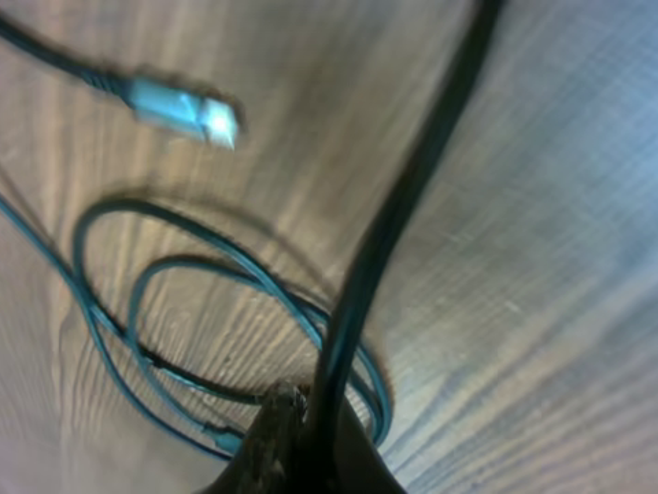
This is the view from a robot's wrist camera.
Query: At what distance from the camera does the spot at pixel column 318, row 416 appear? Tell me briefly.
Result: Around 7.6 centimetres.
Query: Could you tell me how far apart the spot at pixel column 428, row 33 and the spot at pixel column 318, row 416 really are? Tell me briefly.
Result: It comes to 7.9 centimetres.
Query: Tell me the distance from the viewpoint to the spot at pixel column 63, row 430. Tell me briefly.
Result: About 35.1 centimetres from the camera.
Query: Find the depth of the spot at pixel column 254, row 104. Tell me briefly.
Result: The depth is 11.7 centimetres.
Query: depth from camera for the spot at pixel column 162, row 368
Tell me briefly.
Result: Close to 22.6 centimetres.
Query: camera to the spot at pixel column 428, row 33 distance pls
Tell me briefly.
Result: Roughly 9.4 centimetres from the viewpoint.
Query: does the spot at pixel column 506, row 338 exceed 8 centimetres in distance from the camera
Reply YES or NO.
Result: YES
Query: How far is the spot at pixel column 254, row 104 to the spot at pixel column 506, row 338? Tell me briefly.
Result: approx 10.4 centimetres
